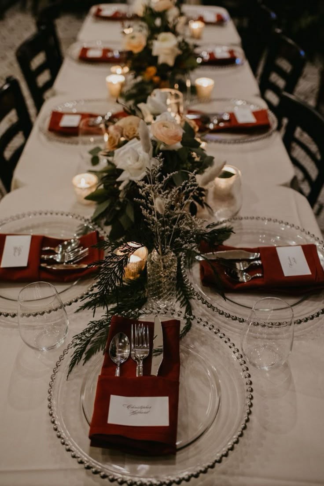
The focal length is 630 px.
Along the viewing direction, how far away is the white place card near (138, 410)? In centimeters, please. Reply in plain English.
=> In camera coordinates, the white place card near (138, 410) has a depth of 95.0 centimeters.
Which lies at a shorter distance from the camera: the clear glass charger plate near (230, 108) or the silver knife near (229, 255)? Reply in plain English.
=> Between the clear glass charger plate near (230, 108) and the silver knife near (229, 255), the one that comes first in depth is the silver knife.
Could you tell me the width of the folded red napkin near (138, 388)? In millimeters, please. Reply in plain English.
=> Side to side, the width of the folded red napkin near (138, 388) is about 127 millimeters.
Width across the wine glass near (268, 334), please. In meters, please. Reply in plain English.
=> The real width of the wine glass near (268, 334) is roughly 0.081 meters.
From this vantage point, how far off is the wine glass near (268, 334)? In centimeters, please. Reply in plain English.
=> The depth of the wine glass near (268, 334) is 105.8 centimeters.
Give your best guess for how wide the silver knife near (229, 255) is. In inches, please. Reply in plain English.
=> To grasp the silver knife near (229, 255), the gripper must open about 0.7 inches.
